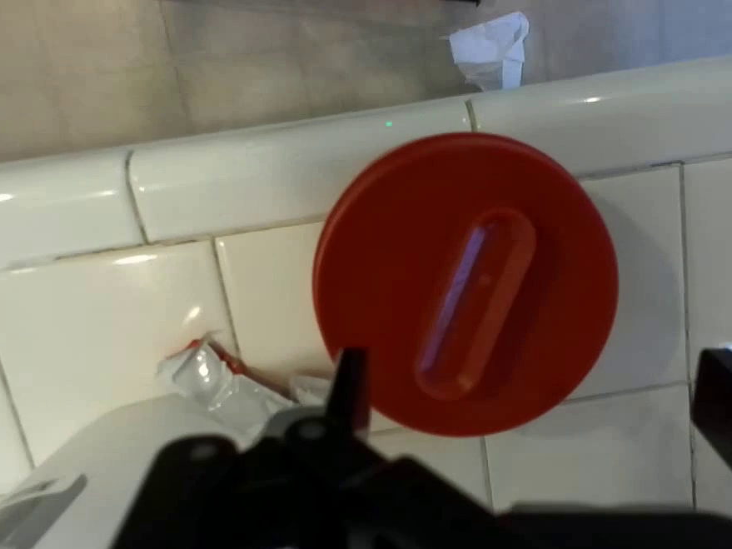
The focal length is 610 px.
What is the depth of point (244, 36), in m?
1.104
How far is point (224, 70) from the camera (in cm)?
111.9
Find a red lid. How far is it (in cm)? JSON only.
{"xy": [465, 284], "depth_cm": 22.2}
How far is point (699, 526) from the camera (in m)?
0.093
